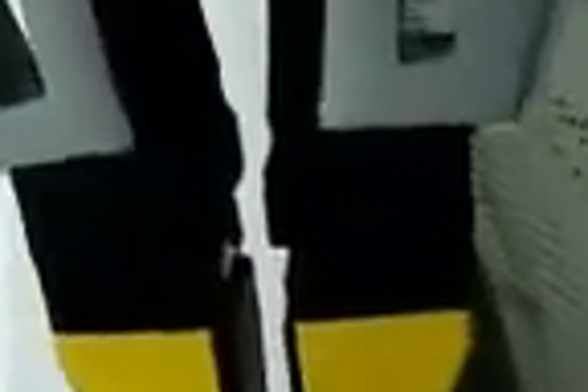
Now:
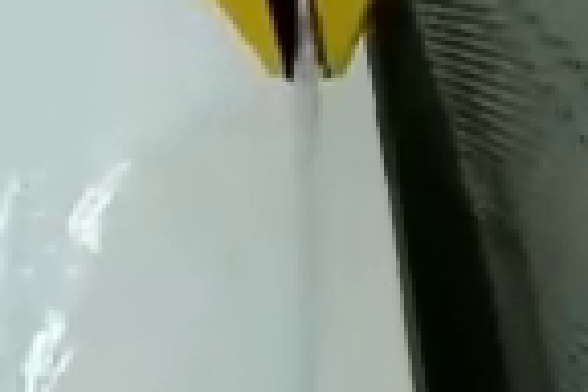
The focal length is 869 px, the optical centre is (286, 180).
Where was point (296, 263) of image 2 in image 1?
hidden
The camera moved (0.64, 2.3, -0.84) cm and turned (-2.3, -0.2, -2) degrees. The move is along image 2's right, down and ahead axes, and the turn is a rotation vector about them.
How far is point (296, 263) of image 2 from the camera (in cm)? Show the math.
Same point in image 1: hidden, so can't triangulate
Depth ≈ 22.2 cm
